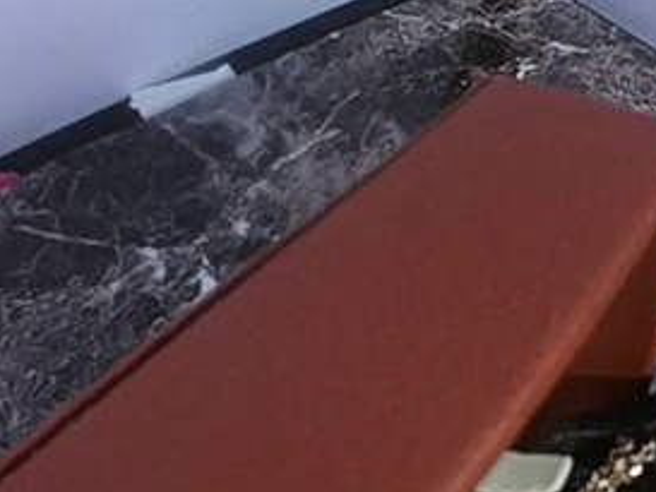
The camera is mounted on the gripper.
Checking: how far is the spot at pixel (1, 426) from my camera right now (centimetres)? 28.3 cm
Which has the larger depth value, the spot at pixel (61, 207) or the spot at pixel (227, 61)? The spot at pixel (227, 61)
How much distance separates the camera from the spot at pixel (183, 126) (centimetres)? 40.4 cm
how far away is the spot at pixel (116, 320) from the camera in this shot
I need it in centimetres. 32.3 cm
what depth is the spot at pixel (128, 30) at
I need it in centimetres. 40.9 cm
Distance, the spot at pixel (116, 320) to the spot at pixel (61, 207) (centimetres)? 6.6 cm
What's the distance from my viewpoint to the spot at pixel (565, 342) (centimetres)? 6.4 cm
